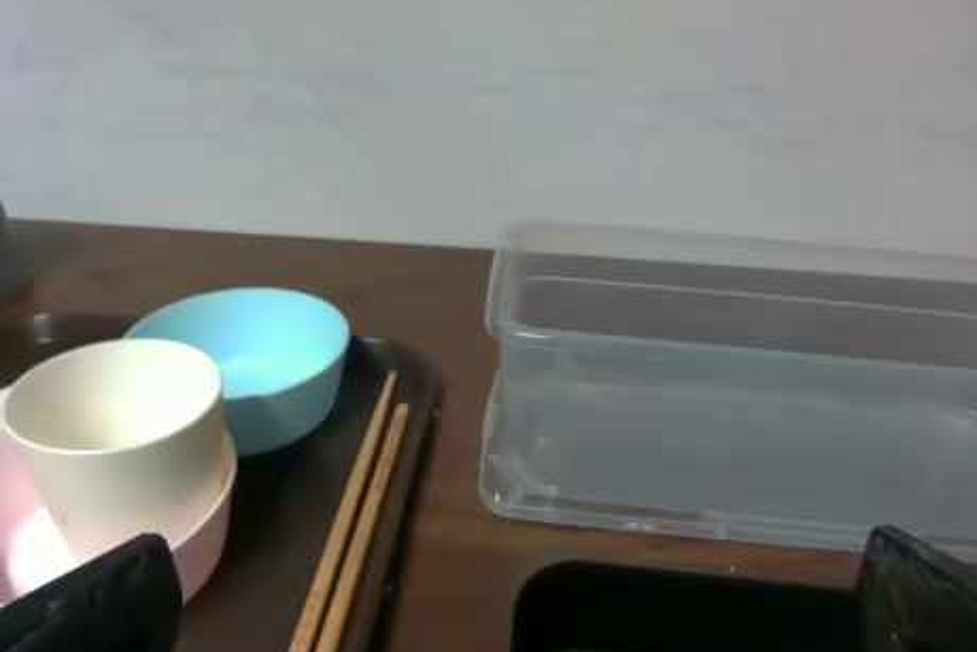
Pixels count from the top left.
Can you tell me the distance from the gripper's fingers to the cup near (115, 415) in centimeters? Roughly is fine. Answer: 24
How far ahead of the fingertips is the light blue bowl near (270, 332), measured along the gripper's pointing direction in centimeters? Roughly is fine. Answer: 32
By how much, and which way, is the light blue bowl off to the side of the gripper in centimeters? Roughly is fine. Count right as positive. Answer: -15
